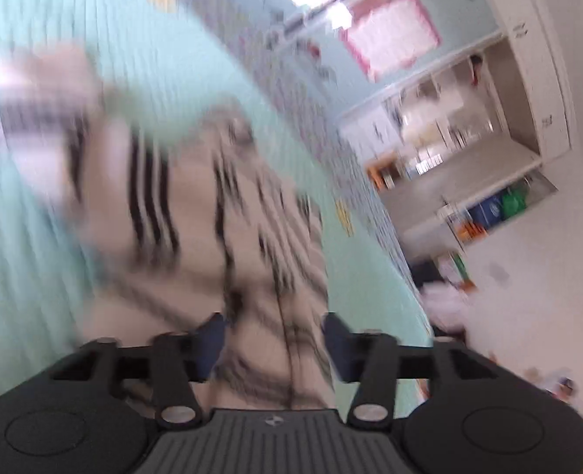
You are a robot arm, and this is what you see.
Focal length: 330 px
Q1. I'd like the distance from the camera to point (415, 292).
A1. 1.056 metres

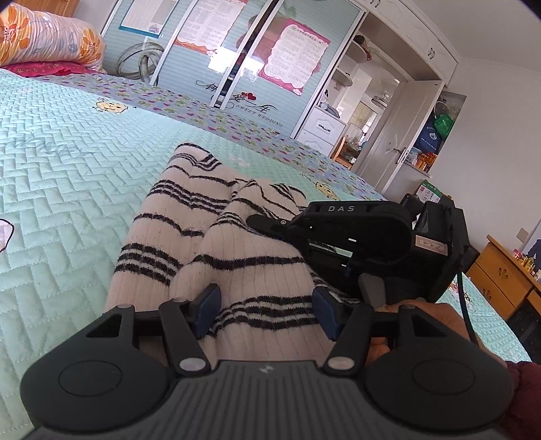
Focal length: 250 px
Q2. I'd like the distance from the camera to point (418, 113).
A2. 2.147 metres

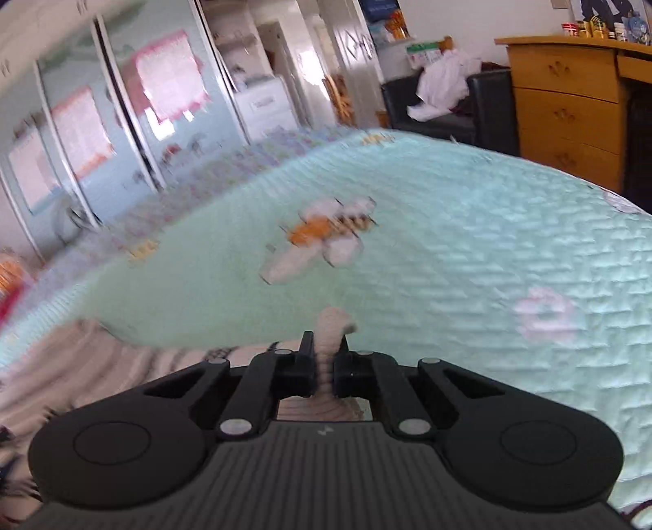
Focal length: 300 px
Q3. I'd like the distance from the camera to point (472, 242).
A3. 0.247 metres

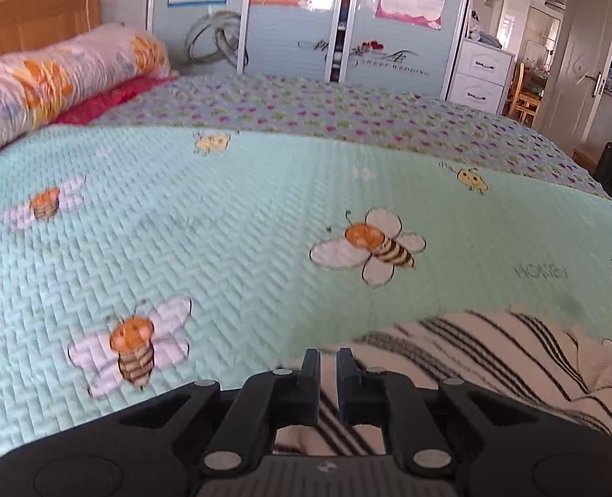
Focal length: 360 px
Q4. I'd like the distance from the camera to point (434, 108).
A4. 1.210 metres

